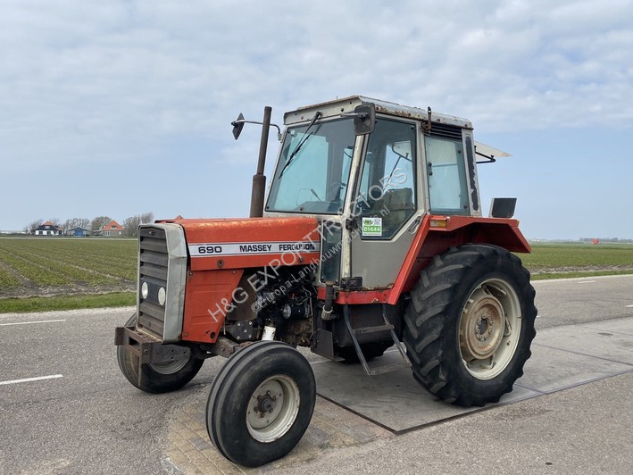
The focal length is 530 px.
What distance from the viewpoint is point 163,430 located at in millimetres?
3986

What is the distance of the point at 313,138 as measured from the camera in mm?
4651

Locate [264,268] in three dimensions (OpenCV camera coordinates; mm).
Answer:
(-408, 242, 4161)

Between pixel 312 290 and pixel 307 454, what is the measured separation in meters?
1.31

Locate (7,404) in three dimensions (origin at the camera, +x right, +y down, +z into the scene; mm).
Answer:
(-2655, 1438, 4503)

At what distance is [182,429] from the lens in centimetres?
402

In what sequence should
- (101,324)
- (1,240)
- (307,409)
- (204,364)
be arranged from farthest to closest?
(1,240) → (101,324) → (204,364) → (307,409)

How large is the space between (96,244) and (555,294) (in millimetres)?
54778

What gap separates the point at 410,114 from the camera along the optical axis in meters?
4.63

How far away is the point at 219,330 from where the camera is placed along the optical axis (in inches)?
156

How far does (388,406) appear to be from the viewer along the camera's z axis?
460 cm

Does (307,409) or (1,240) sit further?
(1,240)

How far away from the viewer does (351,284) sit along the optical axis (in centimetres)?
420

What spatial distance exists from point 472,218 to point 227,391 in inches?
104

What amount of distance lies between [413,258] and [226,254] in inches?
62.1

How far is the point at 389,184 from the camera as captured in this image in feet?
14.8

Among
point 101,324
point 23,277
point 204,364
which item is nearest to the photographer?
point 204,364

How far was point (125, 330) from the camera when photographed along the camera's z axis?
13.9 ft

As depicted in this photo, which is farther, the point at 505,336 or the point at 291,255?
the point at 505,336

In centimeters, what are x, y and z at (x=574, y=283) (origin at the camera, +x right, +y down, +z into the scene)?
(788, 140, 1628)

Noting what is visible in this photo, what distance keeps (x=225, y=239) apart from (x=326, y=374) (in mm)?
2315

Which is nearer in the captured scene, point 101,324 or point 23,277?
point 101,324

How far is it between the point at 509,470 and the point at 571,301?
9528 millimetres
